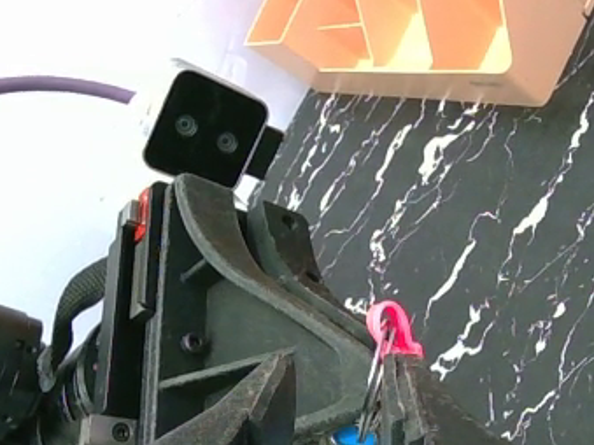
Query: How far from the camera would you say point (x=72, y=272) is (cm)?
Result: 73.3 cm.
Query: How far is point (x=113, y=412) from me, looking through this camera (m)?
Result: 0.215 m.
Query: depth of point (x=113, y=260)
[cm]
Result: 24.7 cm.
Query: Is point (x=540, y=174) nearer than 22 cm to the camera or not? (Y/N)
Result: N.
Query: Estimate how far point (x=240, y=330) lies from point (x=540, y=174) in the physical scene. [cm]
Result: 27.3 cm.
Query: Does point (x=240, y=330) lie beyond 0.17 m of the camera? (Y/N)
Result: Y.
